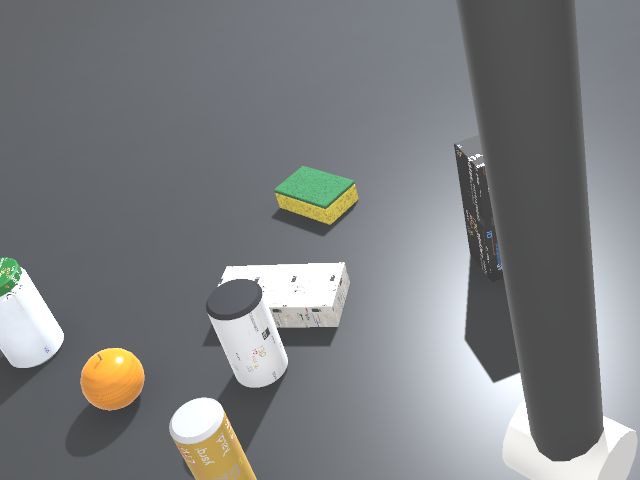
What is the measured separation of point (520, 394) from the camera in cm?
81.8

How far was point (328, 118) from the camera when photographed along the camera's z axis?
4.534 ft

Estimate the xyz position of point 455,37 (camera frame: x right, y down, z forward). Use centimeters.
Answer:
(26.6, -39.8, 151.8)

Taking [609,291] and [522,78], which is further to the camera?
[609,291]

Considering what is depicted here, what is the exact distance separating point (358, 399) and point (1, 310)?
18.26 inches

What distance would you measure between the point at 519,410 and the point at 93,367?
520 millimetres

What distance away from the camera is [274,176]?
4.172 feet

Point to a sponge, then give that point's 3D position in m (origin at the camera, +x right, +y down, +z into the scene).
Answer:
(316, 194), at (-0.005, -0.067, 1.137)

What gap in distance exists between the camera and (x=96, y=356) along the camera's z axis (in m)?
0.920

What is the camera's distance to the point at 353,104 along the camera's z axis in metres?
1.401

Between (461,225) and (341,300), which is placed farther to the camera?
(461,225)

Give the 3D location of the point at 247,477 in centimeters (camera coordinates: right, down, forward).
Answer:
(-7.2, 23.5, 76.2)

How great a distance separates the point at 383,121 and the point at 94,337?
60.3 cm

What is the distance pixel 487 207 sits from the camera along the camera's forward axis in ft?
2.923

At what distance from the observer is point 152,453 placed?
34.34 inches

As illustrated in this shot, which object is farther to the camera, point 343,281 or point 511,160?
point 343,281

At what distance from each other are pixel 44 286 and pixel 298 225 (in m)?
0.401

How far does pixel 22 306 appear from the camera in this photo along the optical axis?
0.984 m
